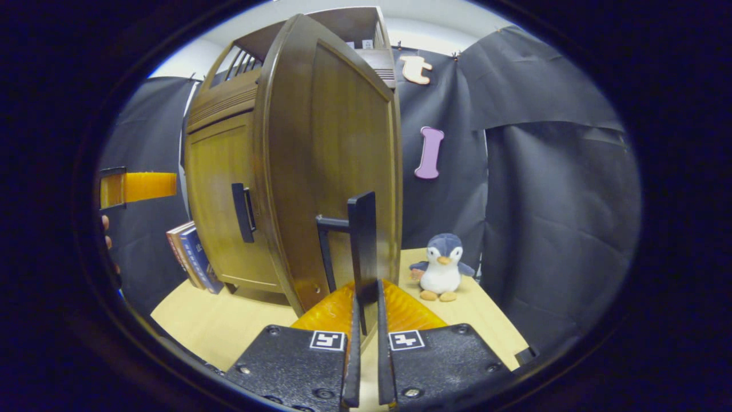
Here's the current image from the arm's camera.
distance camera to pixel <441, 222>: 41.9 inches
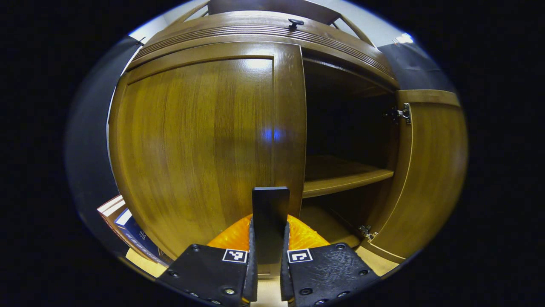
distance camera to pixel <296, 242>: 3.1 inches
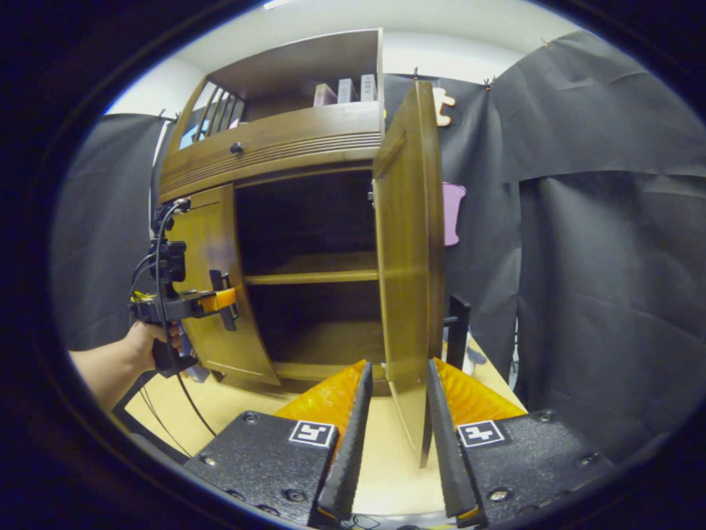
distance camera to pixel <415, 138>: 5.1 inches
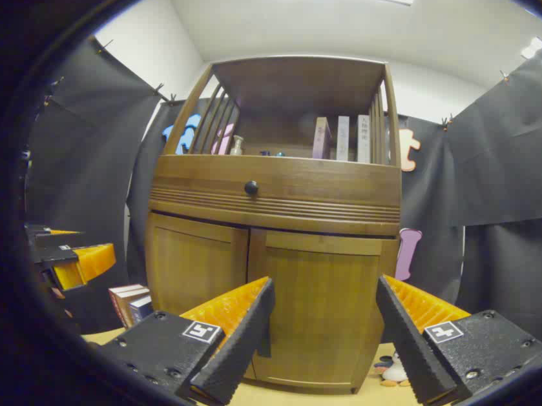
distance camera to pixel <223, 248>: 15.3 inches
